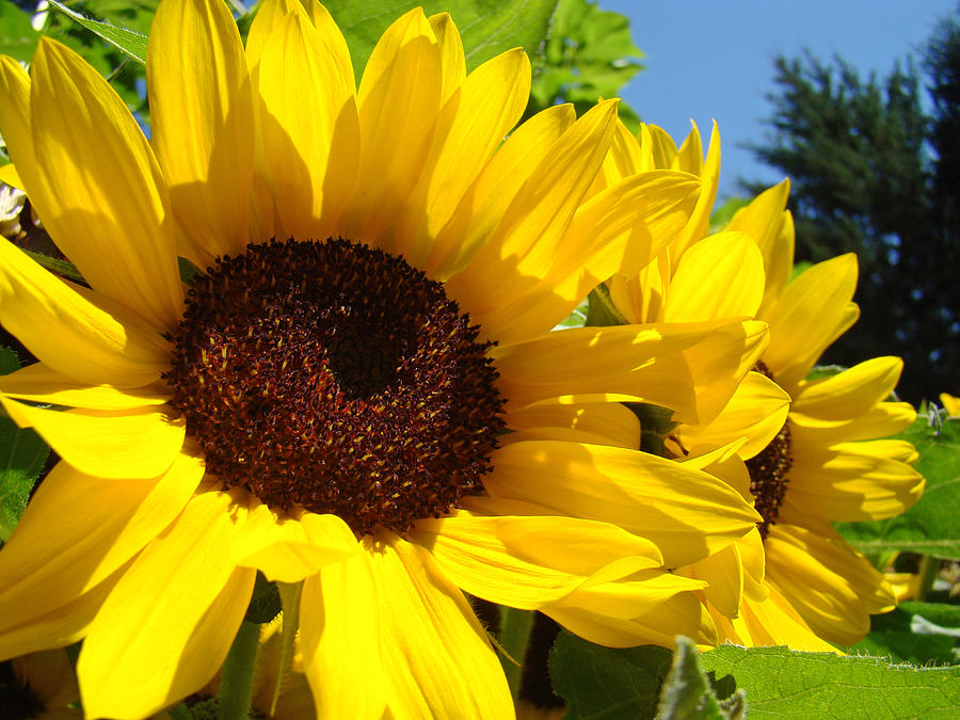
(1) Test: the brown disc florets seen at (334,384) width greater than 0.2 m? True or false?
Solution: false
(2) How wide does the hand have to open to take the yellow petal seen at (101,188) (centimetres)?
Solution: About 3 cm.
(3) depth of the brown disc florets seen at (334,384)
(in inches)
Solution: The brown disc florets seen at (334,384) sits about 15 in away.
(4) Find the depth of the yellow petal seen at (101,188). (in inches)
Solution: 13 in.
